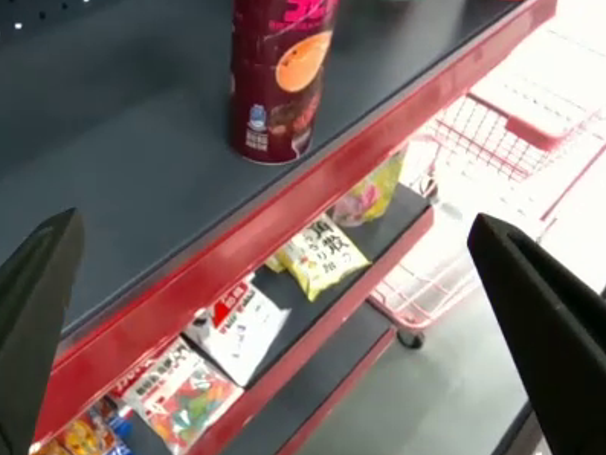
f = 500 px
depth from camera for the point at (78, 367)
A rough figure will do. ~0.27 meters
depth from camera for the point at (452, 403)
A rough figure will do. ~1.31 meters
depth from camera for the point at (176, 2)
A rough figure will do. ~0.52 meters
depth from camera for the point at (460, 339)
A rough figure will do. ~1.41 meters
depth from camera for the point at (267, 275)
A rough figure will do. ~0.81 meters
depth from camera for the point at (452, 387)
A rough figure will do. ~1.33 meters
